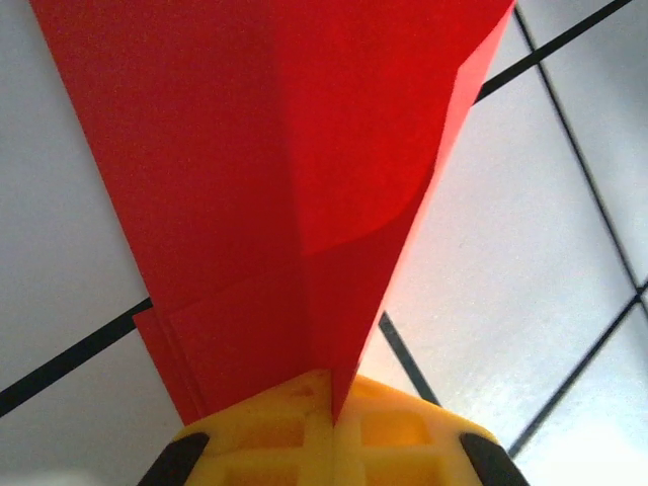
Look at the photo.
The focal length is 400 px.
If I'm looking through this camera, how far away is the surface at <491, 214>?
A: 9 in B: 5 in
B
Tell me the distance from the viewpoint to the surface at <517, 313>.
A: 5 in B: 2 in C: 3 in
A
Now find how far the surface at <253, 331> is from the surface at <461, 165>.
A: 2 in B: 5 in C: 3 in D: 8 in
C
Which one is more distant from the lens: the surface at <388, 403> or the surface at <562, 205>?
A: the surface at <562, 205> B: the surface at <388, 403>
A
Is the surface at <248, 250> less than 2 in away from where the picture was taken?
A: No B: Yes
A
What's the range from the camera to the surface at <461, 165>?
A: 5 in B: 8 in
A
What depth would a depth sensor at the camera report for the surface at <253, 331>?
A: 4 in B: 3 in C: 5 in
A
